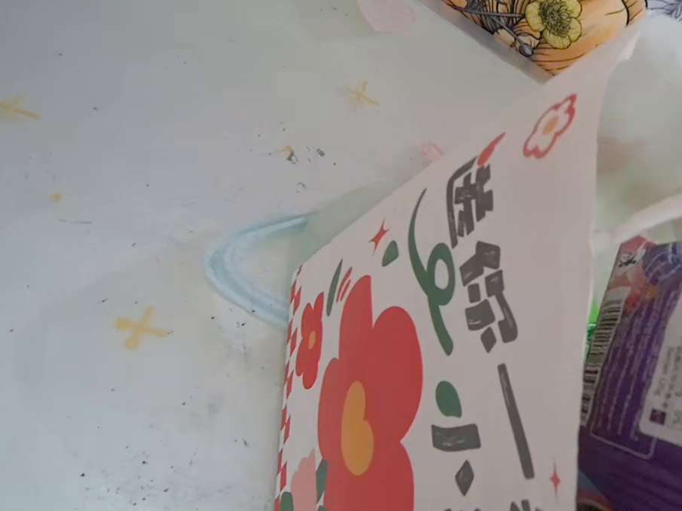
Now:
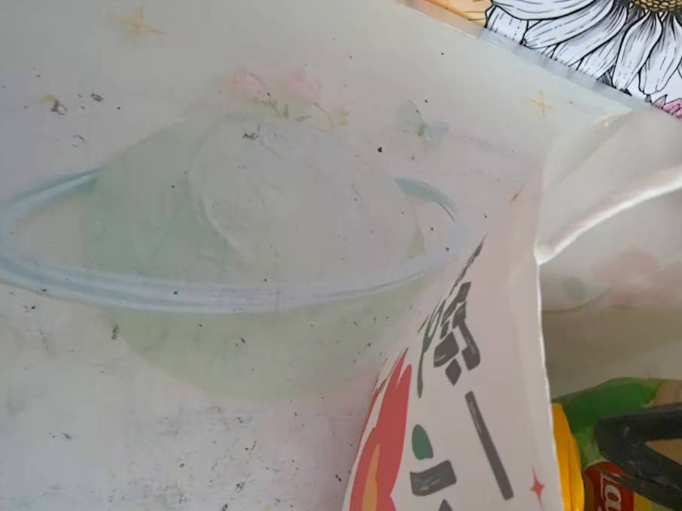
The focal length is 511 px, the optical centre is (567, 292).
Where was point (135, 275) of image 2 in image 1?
hidden
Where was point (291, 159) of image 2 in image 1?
hidden
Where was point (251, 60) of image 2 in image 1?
[439, 135]
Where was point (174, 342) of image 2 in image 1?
hidden
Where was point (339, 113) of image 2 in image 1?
hidden
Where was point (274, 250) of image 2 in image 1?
hidden
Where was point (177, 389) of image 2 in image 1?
hidden
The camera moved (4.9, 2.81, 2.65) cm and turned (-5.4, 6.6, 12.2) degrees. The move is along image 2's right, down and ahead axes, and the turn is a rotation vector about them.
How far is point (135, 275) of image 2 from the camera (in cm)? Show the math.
In image 1: hidden, so can't triangulate
Estimated depth: about 29.3 cm
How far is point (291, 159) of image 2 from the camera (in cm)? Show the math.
In image 1: hidden, so can't triangulate
Estimated depth: about 36.8 cm
